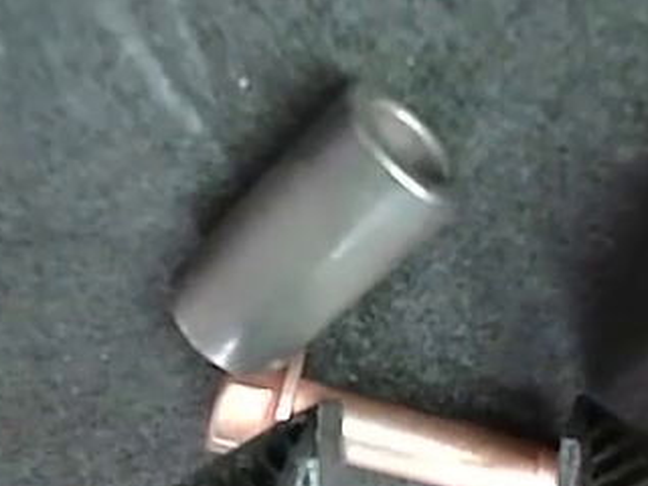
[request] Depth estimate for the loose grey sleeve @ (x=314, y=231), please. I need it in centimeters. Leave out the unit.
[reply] 10.2
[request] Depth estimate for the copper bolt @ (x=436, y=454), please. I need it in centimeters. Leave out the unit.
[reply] 12.5
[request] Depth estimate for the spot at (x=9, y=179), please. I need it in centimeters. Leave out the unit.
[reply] 12.0
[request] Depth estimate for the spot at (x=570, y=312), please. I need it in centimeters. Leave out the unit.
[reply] 11.3
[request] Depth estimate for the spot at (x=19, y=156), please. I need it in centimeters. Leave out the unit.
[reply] 11.8
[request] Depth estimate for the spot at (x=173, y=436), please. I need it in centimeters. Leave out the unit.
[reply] 13.5
